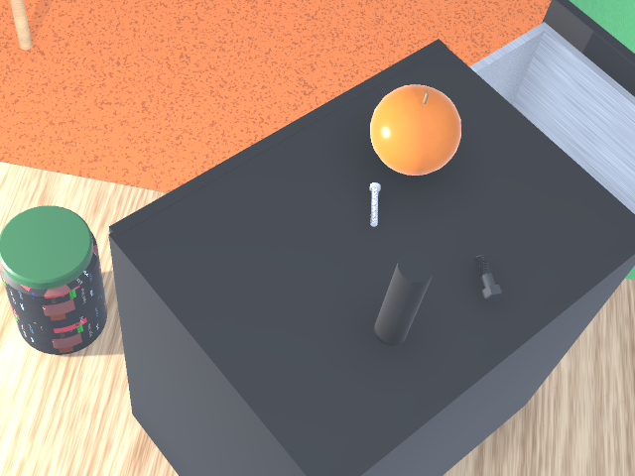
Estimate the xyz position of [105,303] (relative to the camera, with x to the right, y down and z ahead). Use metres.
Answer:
(-0.213, 0.066, 0.937)

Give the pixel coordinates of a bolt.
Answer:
[374,202]

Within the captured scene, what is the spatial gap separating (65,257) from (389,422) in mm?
374

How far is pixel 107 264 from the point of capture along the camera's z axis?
995 mm

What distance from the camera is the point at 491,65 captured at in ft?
2.716

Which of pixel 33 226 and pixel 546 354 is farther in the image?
pixel 33 226

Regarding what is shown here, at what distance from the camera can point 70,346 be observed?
36.09 inches

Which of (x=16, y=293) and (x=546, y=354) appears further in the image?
(x=16, y=293)

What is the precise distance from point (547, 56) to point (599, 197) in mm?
214

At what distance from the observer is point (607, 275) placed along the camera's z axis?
66.6 centimetres

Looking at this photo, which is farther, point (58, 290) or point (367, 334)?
point (58, 290)

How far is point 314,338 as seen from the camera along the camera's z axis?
612 mm

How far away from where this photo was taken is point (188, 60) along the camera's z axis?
85.15 inches

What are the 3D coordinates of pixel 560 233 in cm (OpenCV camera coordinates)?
(17.7, -0.3, 68.2)

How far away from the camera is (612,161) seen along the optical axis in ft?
2.853

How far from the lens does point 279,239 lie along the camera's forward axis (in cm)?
65.1

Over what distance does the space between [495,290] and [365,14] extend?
5.843 ft

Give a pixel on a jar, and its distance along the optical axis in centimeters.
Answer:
[53, 279], 81.5 centimeters

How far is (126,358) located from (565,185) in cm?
38.9
